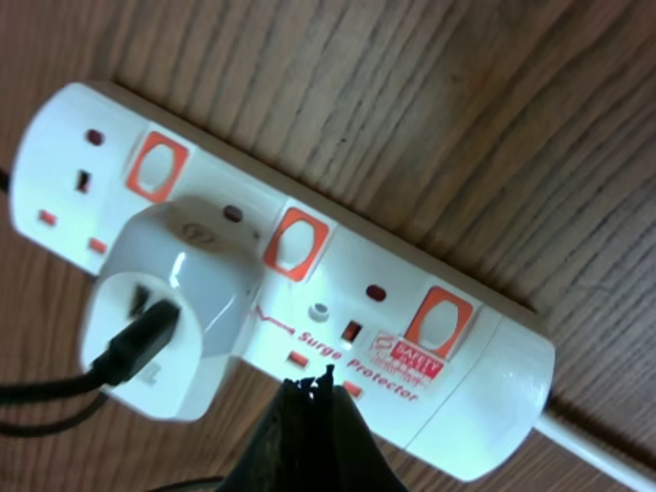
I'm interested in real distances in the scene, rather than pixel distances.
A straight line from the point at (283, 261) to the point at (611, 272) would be 4in long.
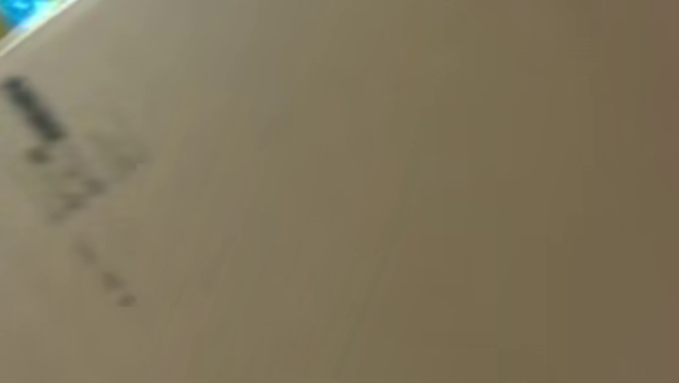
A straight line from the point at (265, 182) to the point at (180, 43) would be 6in long.
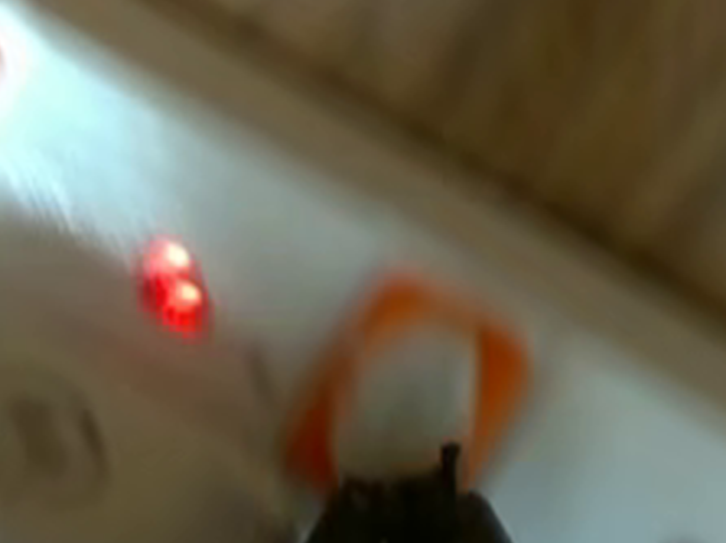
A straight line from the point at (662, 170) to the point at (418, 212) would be 1in long.
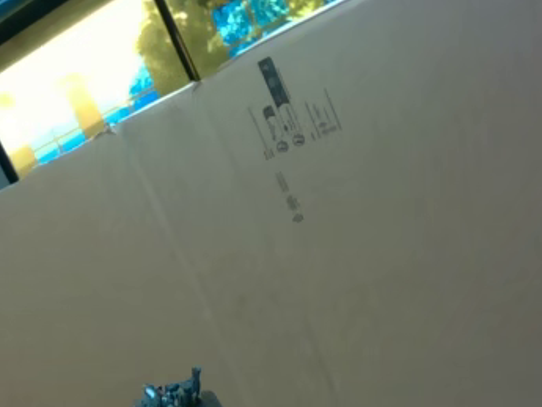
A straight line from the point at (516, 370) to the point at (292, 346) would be 12in long.
